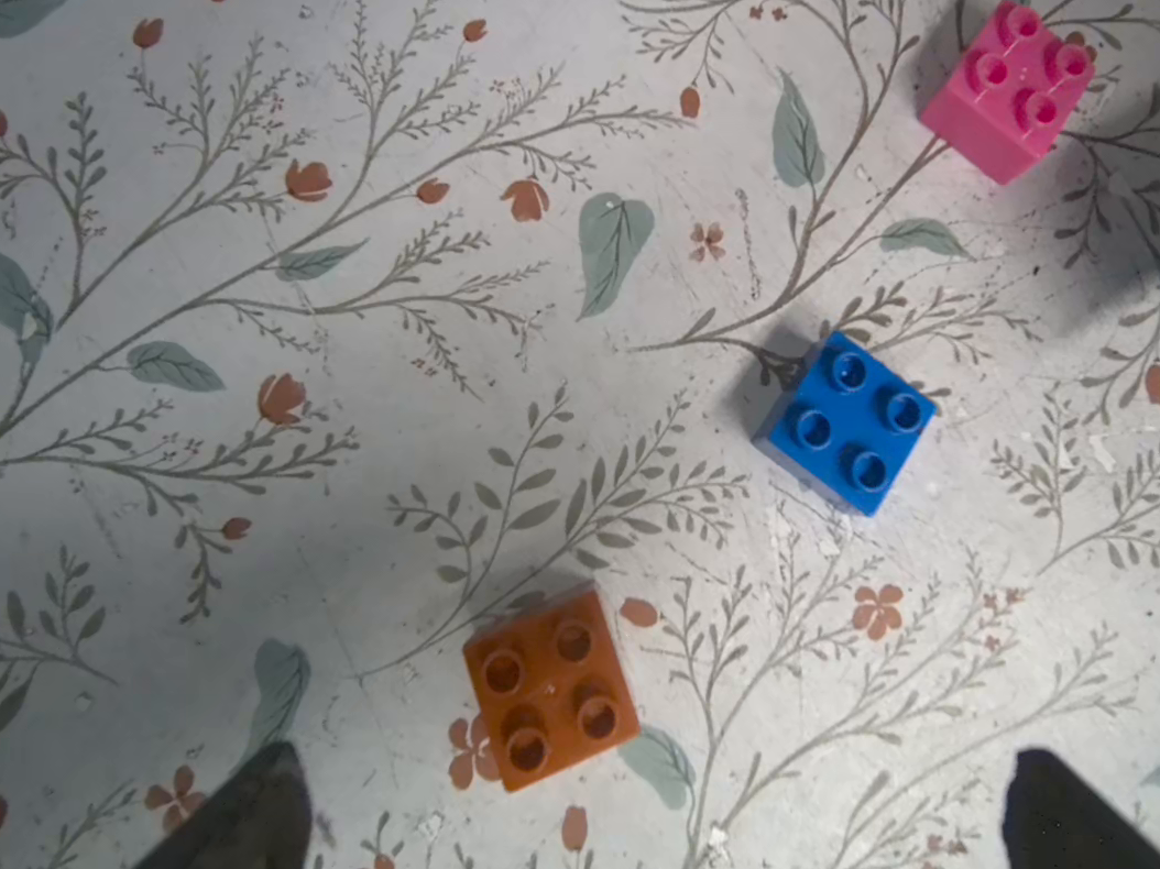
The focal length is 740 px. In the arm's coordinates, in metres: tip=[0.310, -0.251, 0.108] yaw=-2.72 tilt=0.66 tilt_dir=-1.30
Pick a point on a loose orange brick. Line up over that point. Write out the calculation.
Loose orange brick: pixel (549, 690)
Where the gripper would land: (638, 655)
Offset right in the image ~ -0.021 m
Offset up in the image ~ -0.003 m
Image right, in the arm's axes = (cos(yaw), sin(yaw)) = (cos(-2.72), sin(-2.72)) = (-0.912, -0.409)
Image up, in the arm's axes = (-sin(yaw), cos(yaw)) = (0.409, -0.912)
Move = offset right * image right + offset up * image up = -0.021 * (-0.912, -0.409) + (-0.003) * (0.409, -0.912) = (0.018, 0.011) m
Goal = tip + move = (0.310, -0.251) + (0.018, 0.011) = (0.328, -0.240) m
Distance to move = sqrt(0.018**2 + 0.011**2) = 0.021 m
Lined up already (within 0.02 m)? 0.021 >= 0.02, so no
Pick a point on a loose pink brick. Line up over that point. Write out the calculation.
Loose pink brick: pixel (1006, 90)
Where the gripper would land: (638, 655)
Offset right in the image ~ 0.096 m
Offset up in the image ~ 0.136 m
Image right, in the arm's axes = (cos(yaw), sin(yaw)) = (cos(-2.72), sin(-2.72)) = (-0.912, -0.409)
Image up, in the arm's axes = (-sin(yaw), cos(yaw)) = (0.409, -0.912)
Move = offset right * image right + offset up * image up = 0.096 * (-0.912, -0.409) + 0.136 * (0.409, -0.912) = (-0.032, -0.163) m
Goal = tip + move = (0.310, -0.251) + (-0.032, -0.163) = (0.278, -0.414) m
Distance to move = sqrt((-0.032)**2 + (-0.163)**2) = 0.166 m
Lined up already (within 0.02 m)? 0.166 >= 0.02, so no
